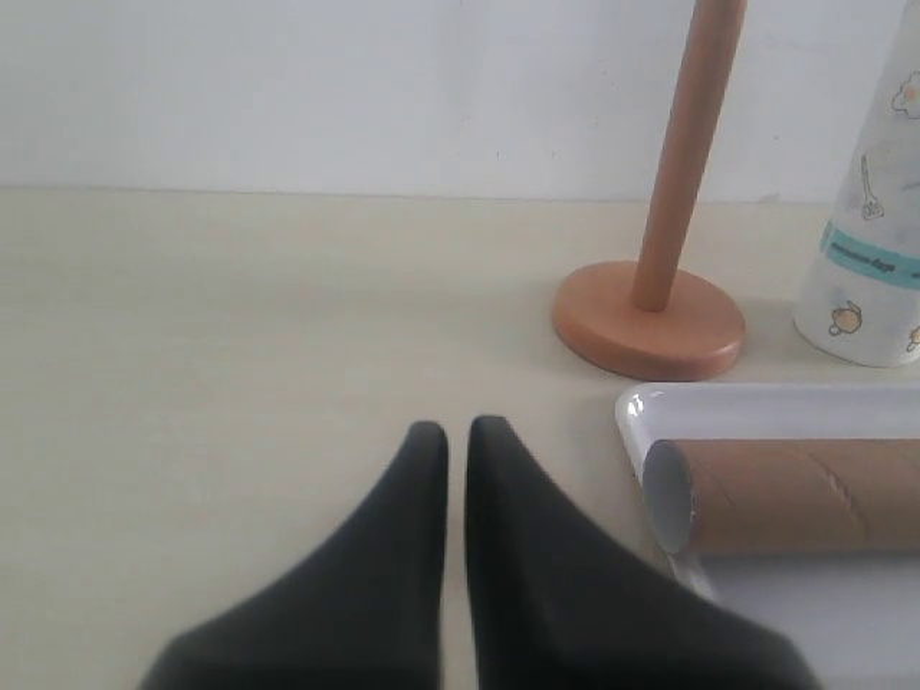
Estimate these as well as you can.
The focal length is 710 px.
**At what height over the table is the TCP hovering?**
I'd estimate 0.178 m.

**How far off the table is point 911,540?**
Its height is 0.024 m.

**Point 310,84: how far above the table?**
Its height is 0.105 m.

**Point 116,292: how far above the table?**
It's 0.000 m up.

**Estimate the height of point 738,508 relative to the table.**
Its height is 0.047 m.

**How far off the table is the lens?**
The camera is at 0.268 m.

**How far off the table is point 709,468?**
Its height is 0.056 m.

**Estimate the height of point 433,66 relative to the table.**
It's 0.124 m up.

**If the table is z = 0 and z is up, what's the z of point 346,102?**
It's 0.091 m up.

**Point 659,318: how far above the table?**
It's 0.020 m up.

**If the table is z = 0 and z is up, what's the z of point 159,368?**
Its height is 0.000 m.

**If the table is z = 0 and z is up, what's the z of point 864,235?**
Its height is 0.084 m.

